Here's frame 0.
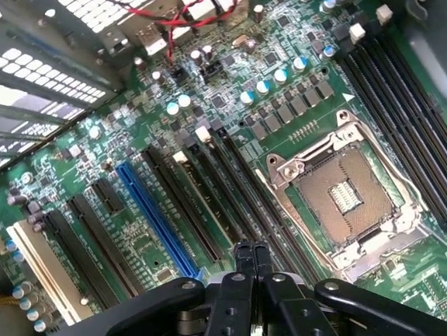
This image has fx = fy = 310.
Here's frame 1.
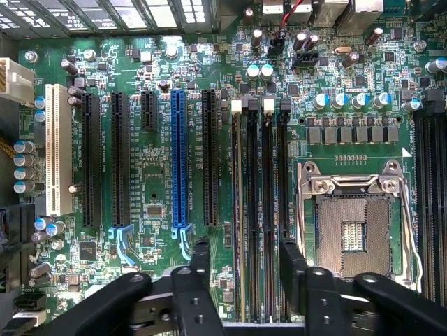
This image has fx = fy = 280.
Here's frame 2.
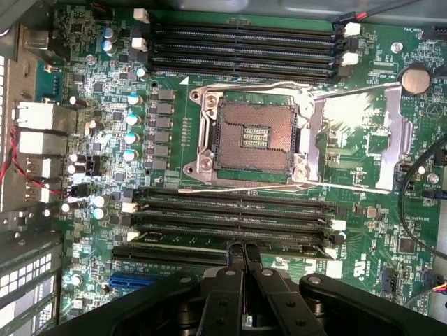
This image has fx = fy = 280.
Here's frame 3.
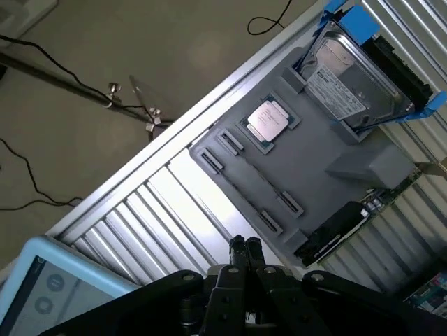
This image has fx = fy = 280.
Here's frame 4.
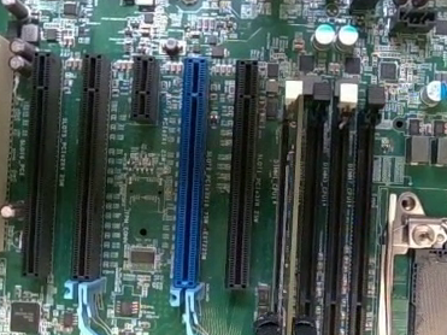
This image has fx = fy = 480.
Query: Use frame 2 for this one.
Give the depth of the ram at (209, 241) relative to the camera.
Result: Around 20.2 cm.
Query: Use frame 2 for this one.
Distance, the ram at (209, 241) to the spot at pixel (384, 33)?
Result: That's roughly 20.1 cm.
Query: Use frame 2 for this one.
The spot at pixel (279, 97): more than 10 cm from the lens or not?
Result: yep
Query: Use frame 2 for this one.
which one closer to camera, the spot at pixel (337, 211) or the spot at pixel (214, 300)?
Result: I'd say the spot at pixel (214, 300).
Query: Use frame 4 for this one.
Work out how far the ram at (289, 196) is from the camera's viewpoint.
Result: Estimated at 19.0 cm.
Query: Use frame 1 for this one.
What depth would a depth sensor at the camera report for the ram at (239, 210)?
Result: Its depth is about 18.6 cm.
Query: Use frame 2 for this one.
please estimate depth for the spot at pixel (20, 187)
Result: Approximately 18.9 cm.
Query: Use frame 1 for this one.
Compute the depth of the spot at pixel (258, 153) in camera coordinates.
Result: The depth is 18.7 cm.
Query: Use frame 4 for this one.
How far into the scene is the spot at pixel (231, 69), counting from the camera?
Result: 19.9 cm from the camera.
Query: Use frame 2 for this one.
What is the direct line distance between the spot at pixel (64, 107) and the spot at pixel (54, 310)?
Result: It's about 15.5 cm.
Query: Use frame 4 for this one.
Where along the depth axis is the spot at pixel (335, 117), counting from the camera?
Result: Around 19.0 cm.
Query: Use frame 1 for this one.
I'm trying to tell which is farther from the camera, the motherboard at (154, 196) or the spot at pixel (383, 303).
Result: The motherboard at (154, 196) is the more distant one.
